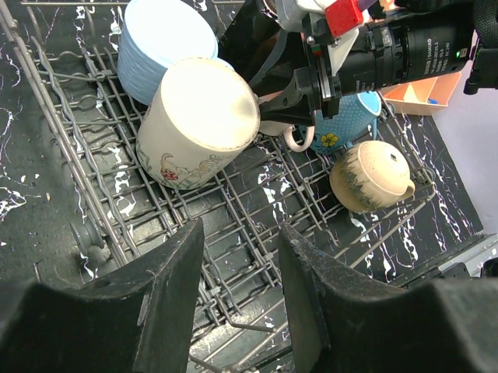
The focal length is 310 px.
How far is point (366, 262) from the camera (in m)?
0.478
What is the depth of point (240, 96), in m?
0.298
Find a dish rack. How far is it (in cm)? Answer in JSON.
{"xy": [274, 186], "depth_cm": 44.0}
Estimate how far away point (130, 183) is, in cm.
34.7
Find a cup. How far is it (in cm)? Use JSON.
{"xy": [201, 120], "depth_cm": 26.8}
